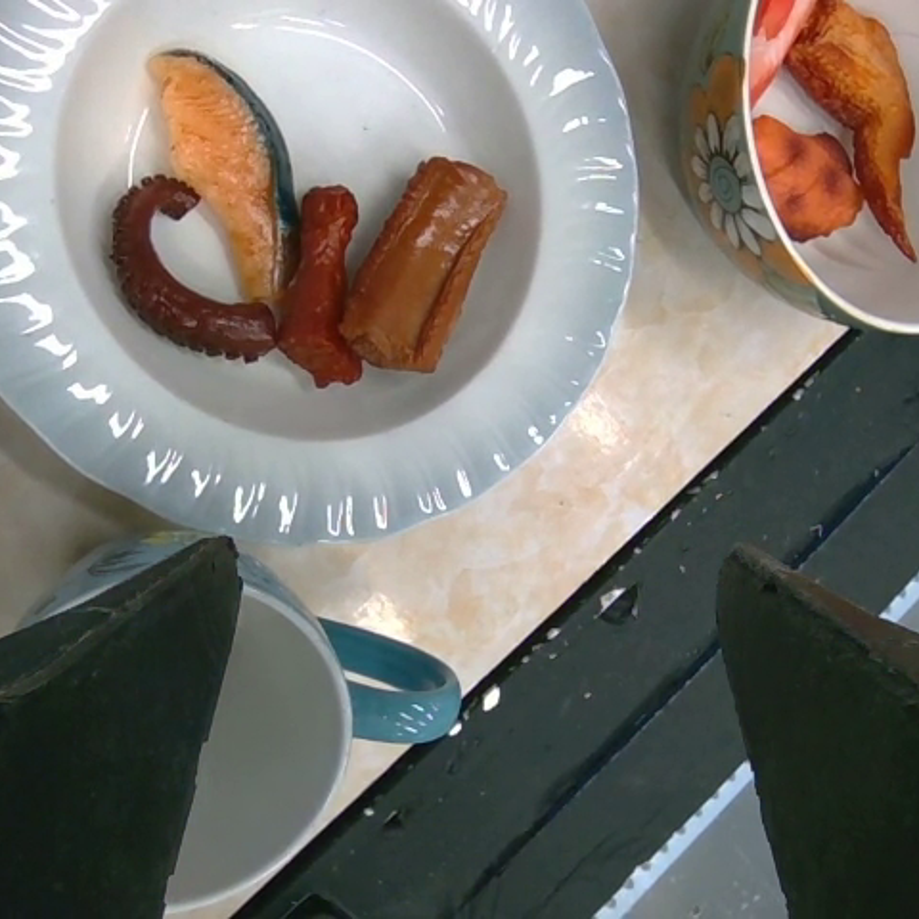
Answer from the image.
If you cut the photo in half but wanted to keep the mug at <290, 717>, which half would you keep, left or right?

left

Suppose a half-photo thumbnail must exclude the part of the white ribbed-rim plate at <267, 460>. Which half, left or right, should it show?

right

